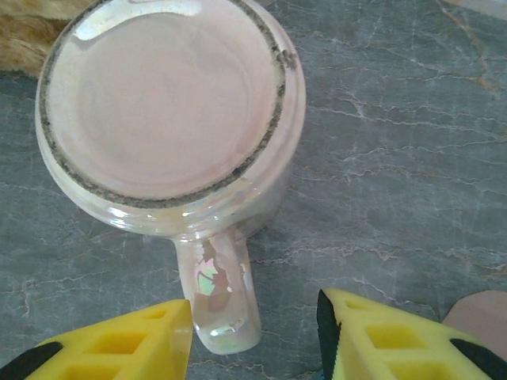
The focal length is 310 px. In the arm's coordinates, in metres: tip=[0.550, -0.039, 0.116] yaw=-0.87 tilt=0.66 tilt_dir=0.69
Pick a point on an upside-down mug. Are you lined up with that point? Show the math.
Upside-down mug: pixel (170, 104)
Going straight down, the gripper lands at: (253, 300)
Error right in the picture ~ -0.024 m
Error up in the picture ~ 0.058 m
Picture right, in the arm's axes = (cos(yaw), sin(yaw)) = (cos(-0.87), sin(-0.87)) = (0.645, -0.764)
Picture up, in the arm's axes = (-sin(yaw), cos(yaw)) = (0.764, 0.645)
Move = error right * picture right + error up * picture up = -0.024 * (0.645, -0.764) + 0.058 * (0.764, 0.645) = (0.029, 0.056) m
Target = tip + move = (0.550, -0.039) + (0.029, 0.056) = (0.579, 0.017) m
Distance to move = sqrt(0.029**2 + 0.056**2) = 0.063 m
Lined up (within 0.02 m)? 0.063 >= 0.02, so no
